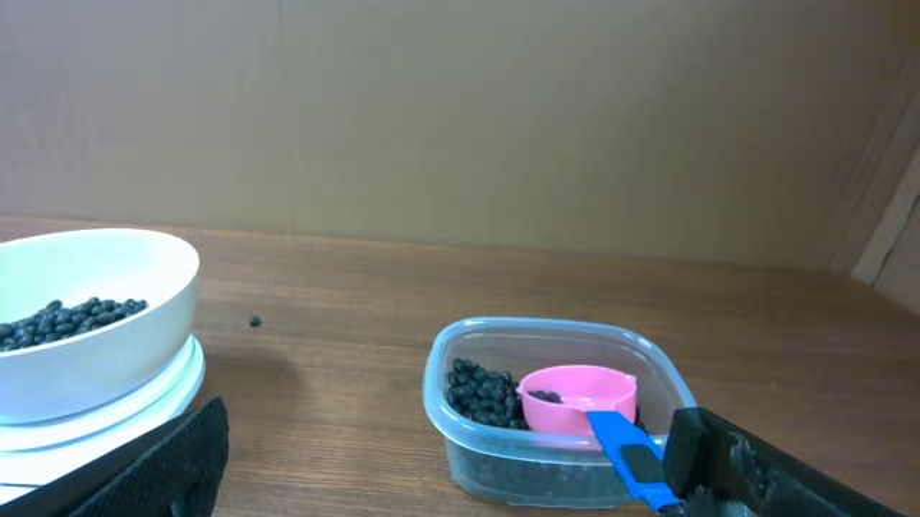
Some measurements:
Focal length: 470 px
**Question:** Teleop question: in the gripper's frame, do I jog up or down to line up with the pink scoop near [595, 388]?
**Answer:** down

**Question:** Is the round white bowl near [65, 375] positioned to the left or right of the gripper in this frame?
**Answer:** left

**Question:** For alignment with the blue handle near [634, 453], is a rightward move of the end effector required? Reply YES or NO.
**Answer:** YES.

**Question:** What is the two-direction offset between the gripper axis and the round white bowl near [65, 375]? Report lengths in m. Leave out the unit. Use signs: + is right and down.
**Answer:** [-0.211, 0.090]

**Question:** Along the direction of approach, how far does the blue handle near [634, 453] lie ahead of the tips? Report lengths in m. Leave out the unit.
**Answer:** 0.086

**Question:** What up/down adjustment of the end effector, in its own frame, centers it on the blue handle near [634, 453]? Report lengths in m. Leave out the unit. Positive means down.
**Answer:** 0.100

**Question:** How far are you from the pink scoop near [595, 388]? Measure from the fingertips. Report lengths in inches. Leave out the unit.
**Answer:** 10.2

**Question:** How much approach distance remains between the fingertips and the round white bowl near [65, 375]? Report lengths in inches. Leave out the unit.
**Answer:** 5.0

